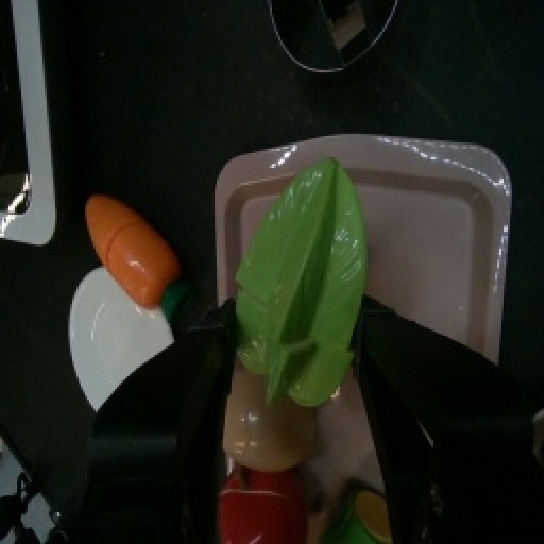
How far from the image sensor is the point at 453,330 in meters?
0.166

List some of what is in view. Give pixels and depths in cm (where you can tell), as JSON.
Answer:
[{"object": "orange carrot", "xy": [132, 247], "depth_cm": 20.6}, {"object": "small plate", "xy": [94, 351]}, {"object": "pink tray", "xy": [436, 202]}, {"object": "starfruit", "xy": [296, 277]}]

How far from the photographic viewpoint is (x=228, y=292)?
19.8 centimetres
